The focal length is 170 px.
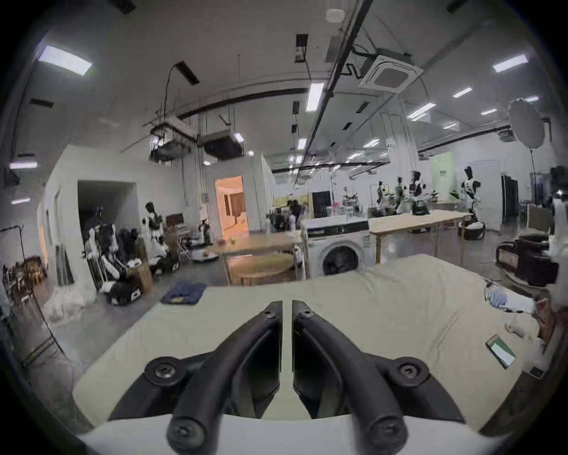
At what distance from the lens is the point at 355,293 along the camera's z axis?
0.792m

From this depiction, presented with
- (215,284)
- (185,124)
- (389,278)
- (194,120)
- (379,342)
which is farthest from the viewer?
(194,120)

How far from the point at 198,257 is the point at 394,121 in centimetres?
816.5

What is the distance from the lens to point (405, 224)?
4.709 feet

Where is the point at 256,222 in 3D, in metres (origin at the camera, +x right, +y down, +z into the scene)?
(-1.084, -0.226, 6.379)

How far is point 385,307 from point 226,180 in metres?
6.832

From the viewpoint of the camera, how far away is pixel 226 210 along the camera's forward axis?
658.6 cm

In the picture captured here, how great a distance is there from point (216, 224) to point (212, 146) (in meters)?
3.000

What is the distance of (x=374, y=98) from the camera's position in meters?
5.128

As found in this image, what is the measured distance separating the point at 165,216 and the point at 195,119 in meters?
3.612

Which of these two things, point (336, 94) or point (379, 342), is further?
point (336, 94)

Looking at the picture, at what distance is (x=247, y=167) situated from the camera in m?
6.099

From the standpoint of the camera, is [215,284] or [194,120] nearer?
[215,284]

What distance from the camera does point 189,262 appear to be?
12.114ft

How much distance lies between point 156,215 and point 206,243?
51.76 inches

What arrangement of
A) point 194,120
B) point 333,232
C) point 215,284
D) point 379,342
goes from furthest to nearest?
point 194,120, point 215,284, point 333,232, point 379,342

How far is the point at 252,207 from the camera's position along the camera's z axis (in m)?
6.302

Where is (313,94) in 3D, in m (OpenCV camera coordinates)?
(0.644, -2.948, 2.952)

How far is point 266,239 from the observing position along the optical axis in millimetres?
1722

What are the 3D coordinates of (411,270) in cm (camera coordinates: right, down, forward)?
(81.6, 27.0, 86.5)

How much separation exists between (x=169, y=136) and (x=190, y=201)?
8.045 ft

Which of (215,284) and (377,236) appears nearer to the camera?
(377,236)

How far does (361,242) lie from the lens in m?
1.411
